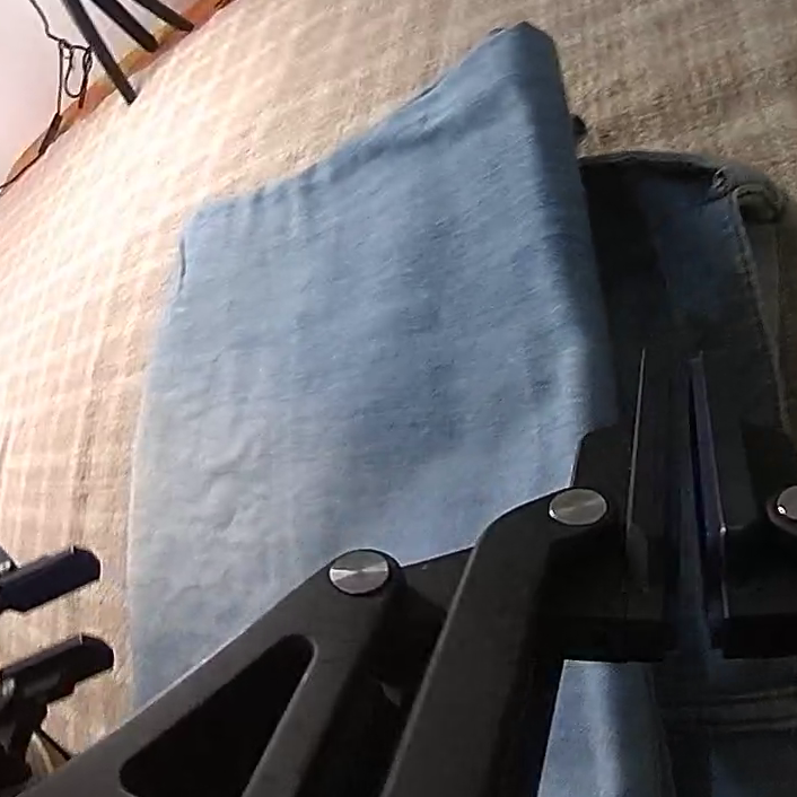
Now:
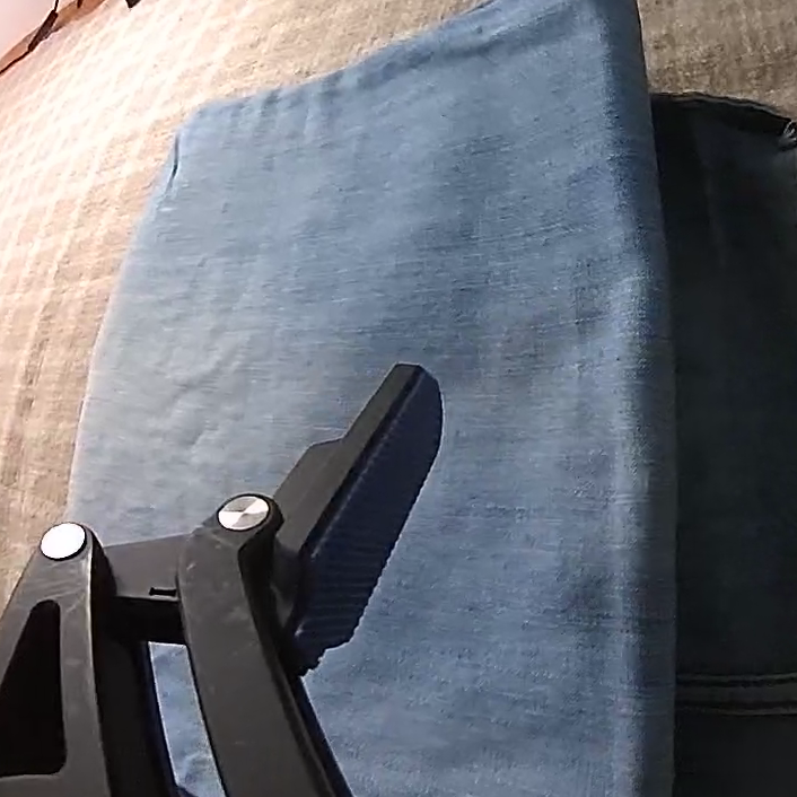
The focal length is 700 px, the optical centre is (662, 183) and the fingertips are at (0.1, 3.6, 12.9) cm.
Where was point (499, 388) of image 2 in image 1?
[473, 456]
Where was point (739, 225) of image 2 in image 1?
[684, 276]
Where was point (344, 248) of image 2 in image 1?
[334, 336]
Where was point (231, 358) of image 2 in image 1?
[252, 444]
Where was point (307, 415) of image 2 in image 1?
[321, 491]
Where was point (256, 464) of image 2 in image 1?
[285, 538]
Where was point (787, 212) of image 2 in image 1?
[723, 261]
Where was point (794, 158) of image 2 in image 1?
[723, 208]
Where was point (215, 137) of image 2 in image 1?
[213, 238]
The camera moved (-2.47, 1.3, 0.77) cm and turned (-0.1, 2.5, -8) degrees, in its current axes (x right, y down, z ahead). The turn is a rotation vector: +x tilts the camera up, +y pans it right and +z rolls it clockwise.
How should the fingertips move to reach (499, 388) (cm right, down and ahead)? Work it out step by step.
Same point in image 1: (473, 456)
Lens distortion: too large to triangulate
Depth ~ 14.4 cm
Right of the camera ~ -3.5 cm
Down from the camera ~ 4.4 cm
Offset = (right, down, depth) - fingertips = (-3.5, 4.4, 14.4) - (0.1, 3.6, 12.9) = (-3.6, 0.8, 1.5) cm
Between the fingers? maybe
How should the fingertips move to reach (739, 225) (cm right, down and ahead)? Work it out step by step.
Same point in image 1: (684, 276)
Lens distortion: small
With the camera's turn undone = (684, 276) rotated by (0.1, -2.5, 8) degrees = (640, 275)
Disparity in x = 640 - 739 = -99 px
Pixels from centre = 640 - 662 = -22 px
Depth = (focal length * move right - pixels from centre * move ahead) / disparity = (700 * (-2.47) - (-22) * 0.77) / (-99) = (-1729 - (-16.94)) / (-99) = -1712.06 / (-99) = 17.3 cm
Right of the camera = (x - centre x) * depth / focal length = (739 - 662) * 17.3 / 700 = 1.9 cm
Down from the camera = (y - centre y) * depth / focal length = (225 - 183) * 17.3 / 700 = 1.0 cm
Offset = (right, down, depth) - fingertips = (1.9, 1.0, 17.3) - (0.1, 3.6, 12.9) = (1.8, -2.6, 4.4) cm
Between the fingers? no
